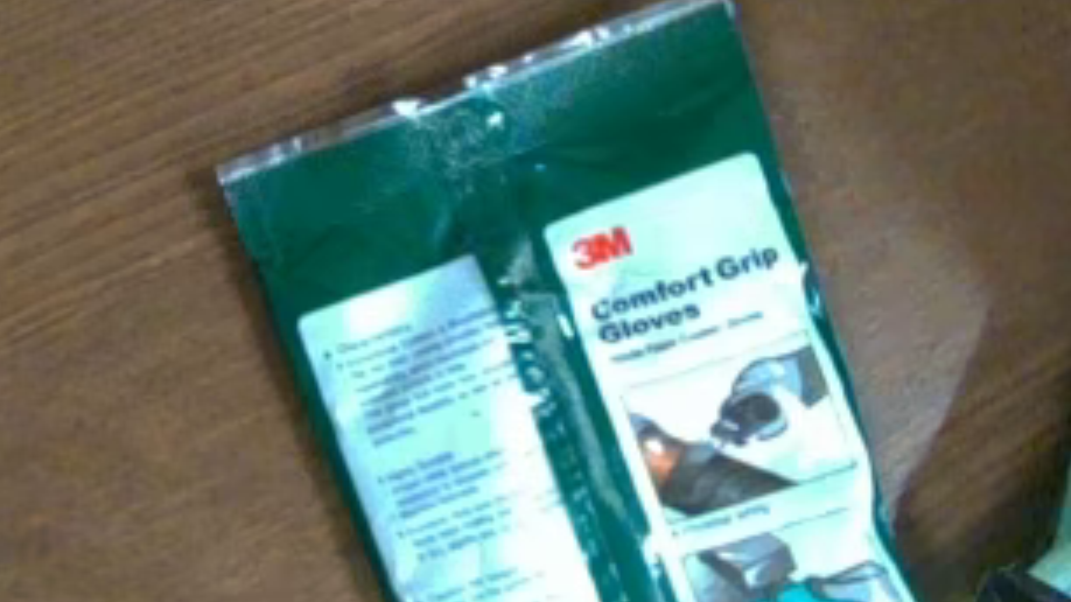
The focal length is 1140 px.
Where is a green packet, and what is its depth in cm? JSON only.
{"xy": [526, 239], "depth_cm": 30.5}
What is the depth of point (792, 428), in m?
0.29
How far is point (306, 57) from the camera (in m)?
0.32
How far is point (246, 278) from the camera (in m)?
0.31
